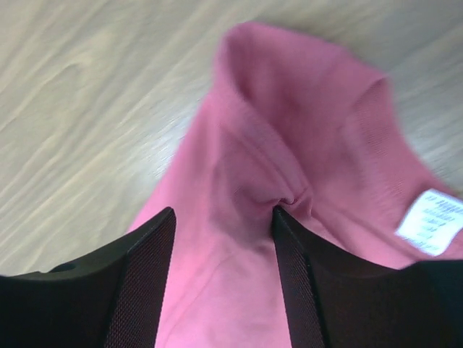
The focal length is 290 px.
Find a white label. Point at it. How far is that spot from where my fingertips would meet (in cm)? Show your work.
Where the fingertips would meet: at (221, 213), depth ≈ 14.9 cm
White label: at (430, 221), depth ≈ 14.1 cm
Ahead = object depth - fingertip depth = 14.1 - 14.9 = -0.8 cm
Right of the fingertips ≈ 10.4 cm
Down from the fingertips ≈ 0.3 cm
Total distance = √(ahead² + right² + down²) = √((-0.8)² + 10.4² + 0.3²) = 10.4 cm
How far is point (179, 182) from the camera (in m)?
0.172
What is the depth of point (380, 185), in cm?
14.3
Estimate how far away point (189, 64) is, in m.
0.151
